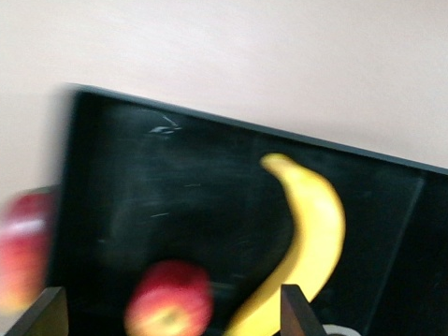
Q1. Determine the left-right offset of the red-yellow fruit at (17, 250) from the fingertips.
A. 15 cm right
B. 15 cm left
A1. B

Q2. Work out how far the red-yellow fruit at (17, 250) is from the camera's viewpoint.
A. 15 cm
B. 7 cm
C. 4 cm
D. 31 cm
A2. D

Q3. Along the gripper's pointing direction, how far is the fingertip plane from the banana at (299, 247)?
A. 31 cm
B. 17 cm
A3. B

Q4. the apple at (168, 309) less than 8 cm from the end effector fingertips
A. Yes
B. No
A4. B

